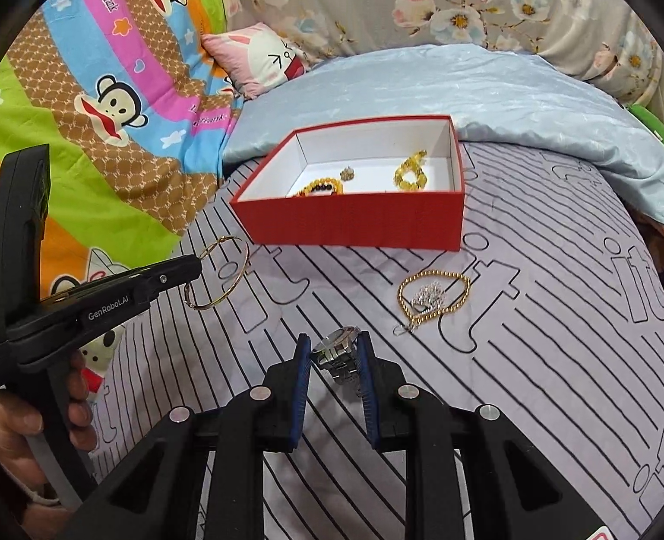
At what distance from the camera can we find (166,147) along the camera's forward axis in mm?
456

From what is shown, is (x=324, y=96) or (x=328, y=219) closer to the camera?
(x=328, y=219)

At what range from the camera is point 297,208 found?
0.24 metres

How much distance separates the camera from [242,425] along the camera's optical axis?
0.202 ft

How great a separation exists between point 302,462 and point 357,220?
0.20 meters

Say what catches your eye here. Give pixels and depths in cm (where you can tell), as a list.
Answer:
- gold bead bracelet [434, 297]
- striped bedsheet [527, 353]: 15.2 cm
- silver wristwatch [339, 351]: 11.4 cm
- small metal charm [347, 173]: 34.3 cm

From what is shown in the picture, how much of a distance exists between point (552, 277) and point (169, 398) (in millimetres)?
379

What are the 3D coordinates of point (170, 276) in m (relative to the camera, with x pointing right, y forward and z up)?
(-0.107, 0.155, -0.004)

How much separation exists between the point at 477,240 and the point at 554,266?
0.08m

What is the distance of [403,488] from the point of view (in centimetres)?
12.4

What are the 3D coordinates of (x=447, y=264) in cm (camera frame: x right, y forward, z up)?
(10.1, 22.0, 0.5)

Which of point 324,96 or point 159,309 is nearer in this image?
point 159,309

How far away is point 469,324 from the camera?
0.598ft

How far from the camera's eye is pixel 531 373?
0.466 feet

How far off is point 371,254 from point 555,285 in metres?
0.18

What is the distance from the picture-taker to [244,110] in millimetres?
684

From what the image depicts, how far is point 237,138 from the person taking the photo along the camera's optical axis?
0.51 m

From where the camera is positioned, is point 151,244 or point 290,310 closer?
point 290,310
